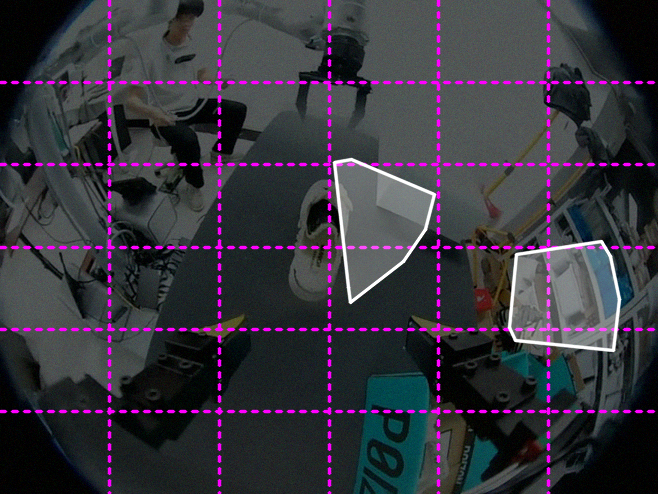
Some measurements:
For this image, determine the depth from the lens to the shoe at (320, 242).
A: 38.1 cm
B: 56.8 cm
A
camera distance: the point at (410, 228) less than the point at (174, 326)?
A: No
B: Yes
A
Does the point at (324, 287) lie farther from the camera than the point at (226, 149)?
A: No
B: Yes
A
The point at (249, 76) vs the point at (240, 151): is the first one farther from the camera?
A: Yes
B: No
B
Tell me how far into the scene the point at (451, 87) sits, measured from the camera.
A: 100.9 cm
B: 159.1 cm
A
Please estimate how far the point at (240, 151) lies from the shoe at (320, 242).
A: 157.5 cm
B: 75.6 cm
A
